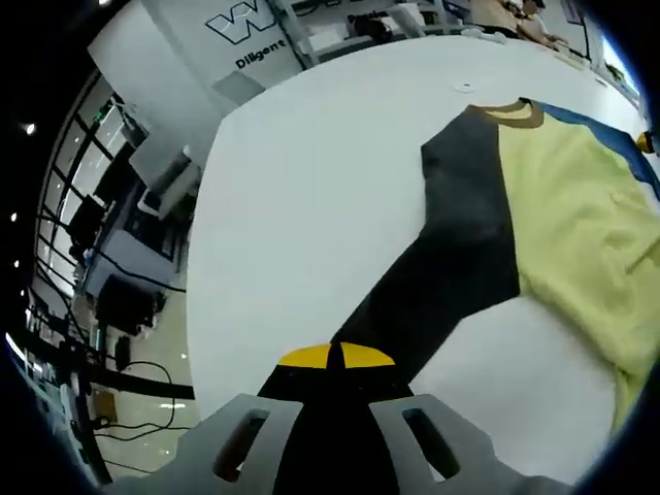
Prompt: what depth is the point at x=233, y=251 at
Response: 8.4 in

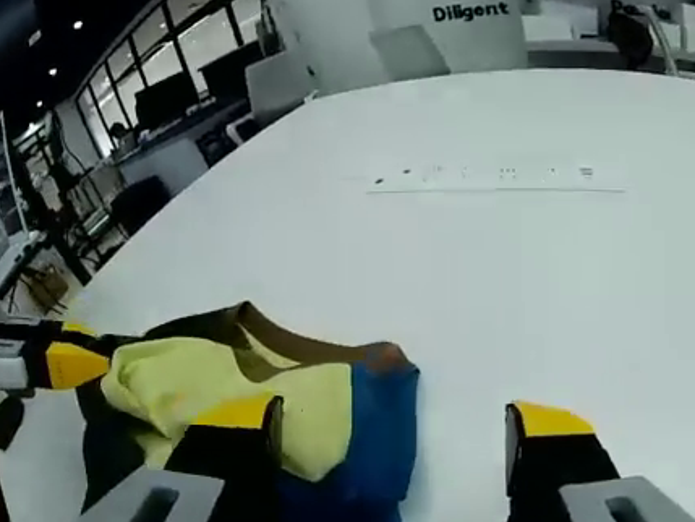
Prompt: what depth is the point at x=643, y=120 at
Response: 12.8 in

